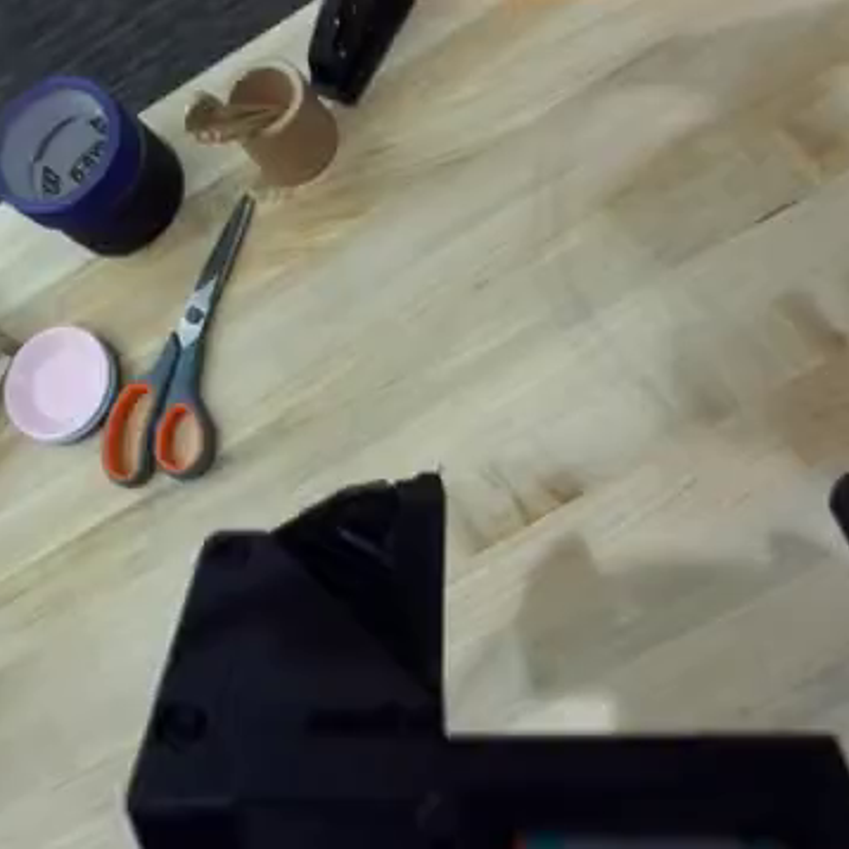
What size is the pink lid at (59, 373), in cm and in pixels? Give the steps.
Actual size ≈ 7.9 cm
Endpoints: (59, 328), (59, 442)
Size in pixels = 442 − 328 = 114 px
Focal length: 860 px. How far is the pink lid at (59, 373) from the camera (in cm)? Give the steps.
Distance = focal length × actual size / size in pixels = 860 × 7.9 / 114 = 59.6 cm
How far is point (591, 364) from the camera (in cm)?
50.5
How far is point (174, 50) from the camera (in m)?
1.621
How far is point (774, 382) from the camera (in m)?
0.477
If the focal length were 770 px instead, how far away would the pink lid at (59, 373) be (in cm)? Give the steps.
Distance = focal length × actual size / size in pixels = 770 × 7.9 / 114 = 53.4 cm
